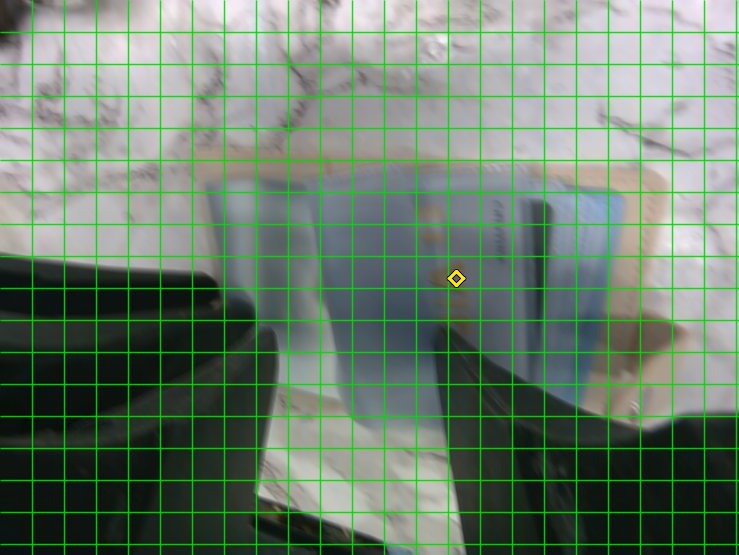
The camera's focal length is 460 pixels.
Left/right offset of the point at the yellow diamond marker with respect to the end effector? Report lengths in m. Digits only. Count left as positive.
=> -0.033
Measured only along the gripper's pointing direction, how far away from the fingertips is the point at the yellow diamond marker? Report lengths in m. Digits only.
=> 0.011
